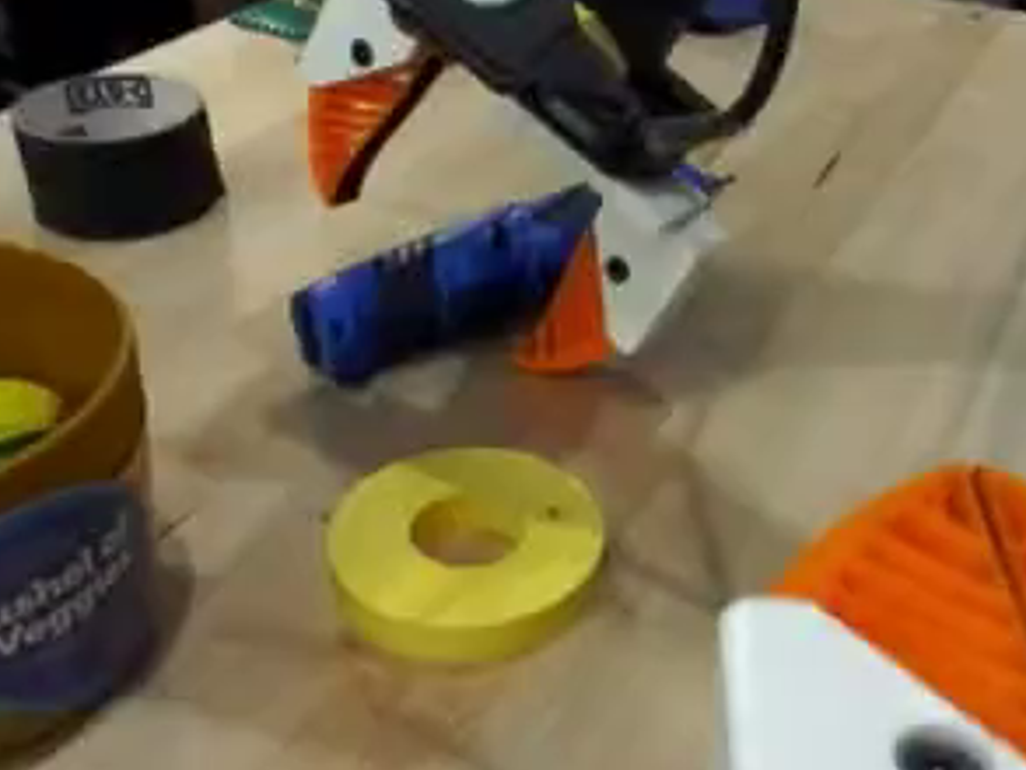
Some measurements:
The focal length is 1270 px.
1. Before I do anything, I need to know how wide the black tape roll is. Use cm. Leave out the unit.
8.3
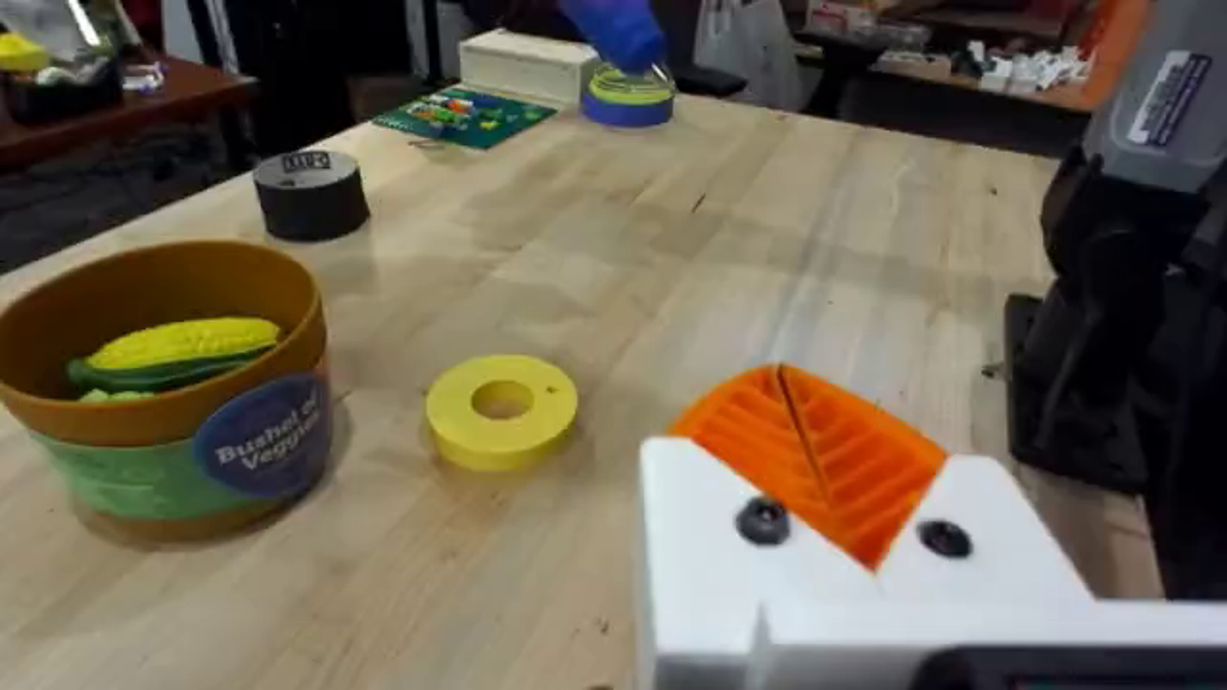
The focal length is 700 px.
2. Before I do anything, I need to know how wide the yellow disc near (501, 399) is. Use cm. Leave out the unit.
8.6
